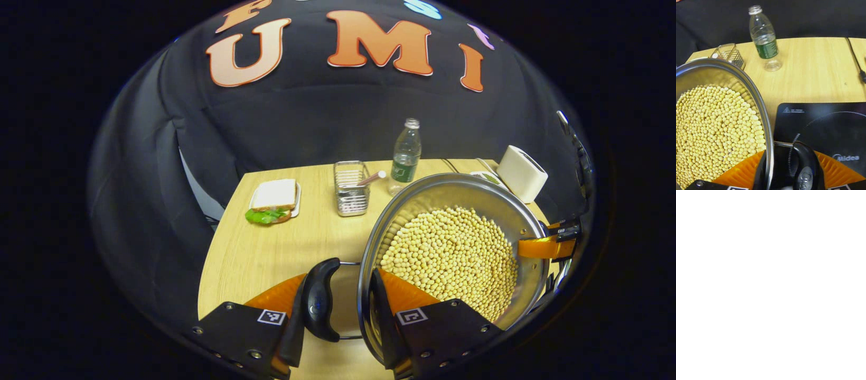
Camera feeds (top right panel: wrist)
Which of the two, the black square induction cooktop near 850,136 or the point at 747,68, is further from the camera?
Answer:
The point at 747,68.
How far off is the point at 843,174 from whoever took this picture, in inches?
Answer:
Around 3.2 in.
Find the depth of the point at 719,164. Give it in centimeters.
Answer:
Around 15.8 cm.
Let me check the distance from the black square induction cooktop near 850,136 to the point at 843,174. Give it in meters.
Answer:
Around 0.149 m.
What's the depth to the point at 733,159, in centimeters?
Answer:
Around 15.7 cm.
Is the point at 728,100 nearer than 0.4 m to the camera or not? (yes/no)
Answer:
Yes.
